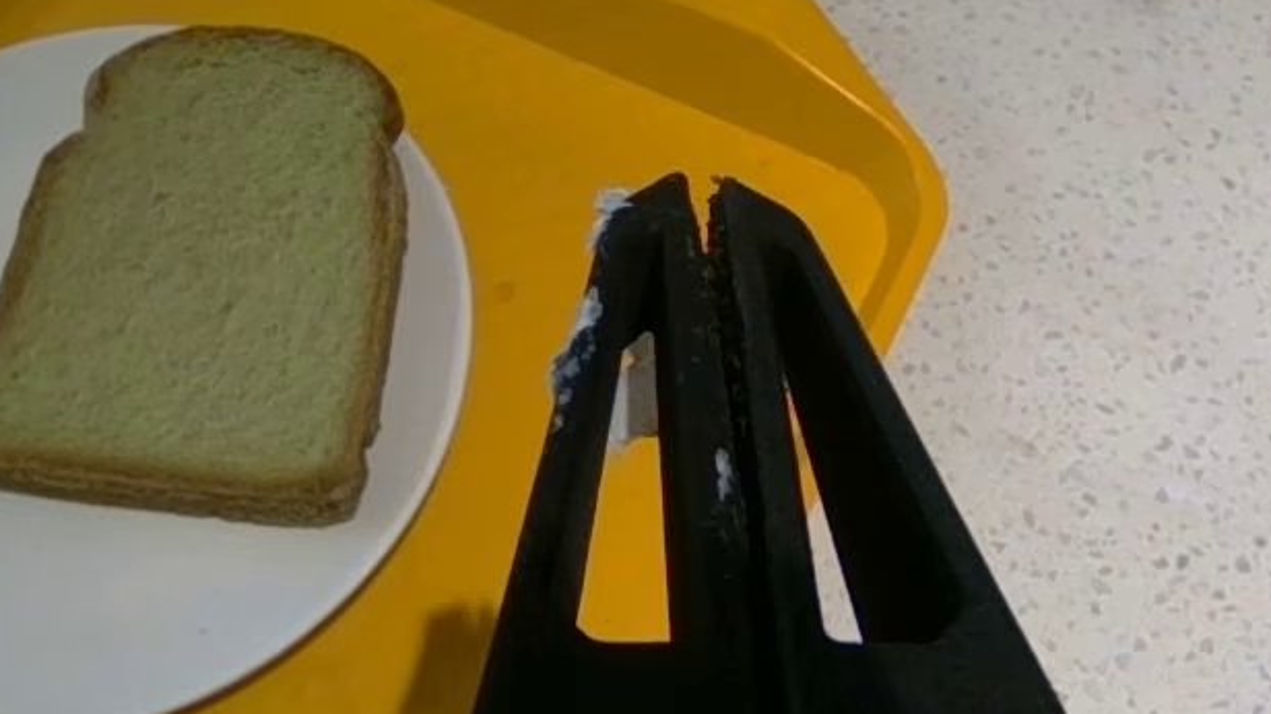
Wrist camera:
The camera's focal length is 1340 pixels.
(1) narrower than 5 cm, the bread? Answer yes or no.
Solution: No
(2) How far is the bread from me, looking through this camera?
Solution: As far as I can tell, the bread is 33.4 cm from the camera.
